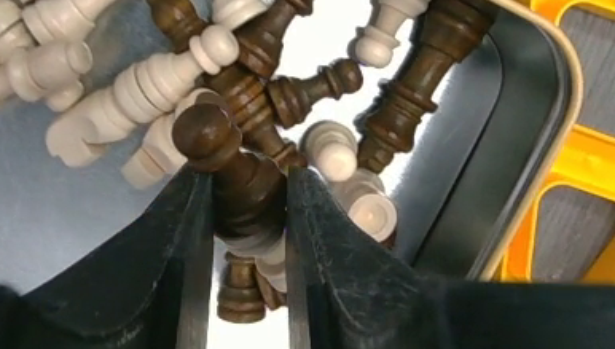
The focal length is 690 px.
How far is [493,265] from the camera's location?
17.3 cm

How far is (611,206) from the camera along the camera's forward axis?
9.11 inches

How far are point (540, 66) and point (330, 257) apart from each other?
0.369 ft

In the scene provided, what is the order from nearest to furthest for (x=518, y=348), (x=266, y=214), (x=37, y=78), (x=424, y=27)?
(x=518, y=348) < (x=266, y=214) < (x=37, y=78) < (x=424, y=27)

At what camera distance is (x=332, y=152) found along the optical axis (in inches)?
7.43

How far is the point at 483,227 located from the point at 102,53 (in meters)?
0.121

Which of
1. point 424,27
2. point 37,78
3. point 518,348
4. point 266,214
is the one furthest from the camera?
point 424,27

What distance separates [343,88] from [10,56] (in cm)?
9.3

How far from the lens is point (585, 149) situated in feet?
0.713

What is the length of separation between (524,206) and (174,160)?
9.2cm

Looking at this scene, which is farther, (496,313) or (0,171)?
(0,171)

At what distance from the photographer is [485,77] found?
8.43 inches

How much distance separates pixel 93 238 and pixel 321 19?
0.099 metres

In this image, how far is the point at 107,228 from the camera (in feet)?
0.711

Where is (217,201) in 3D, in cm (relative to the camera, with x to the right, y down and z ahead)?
(-1.8, 0.5, 13.7)

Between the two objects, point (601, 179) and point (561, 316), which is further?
point (601, 179)

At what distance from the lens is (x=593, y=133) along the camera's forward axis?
0.701 feet

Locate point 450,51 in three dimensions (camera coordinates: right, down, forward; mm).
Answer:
(40, -35, 197)

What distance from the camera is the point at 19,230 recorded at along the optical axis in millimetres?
214

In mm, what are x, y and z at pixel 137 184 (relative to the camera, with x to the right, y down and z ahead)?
(-50, 3, 199)

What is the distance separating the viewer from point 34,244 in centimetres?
21.5

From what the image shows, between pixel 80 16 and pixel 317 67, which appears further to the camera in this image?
pixel 317 67

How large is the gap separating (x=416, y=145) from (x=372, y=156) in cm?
2.3
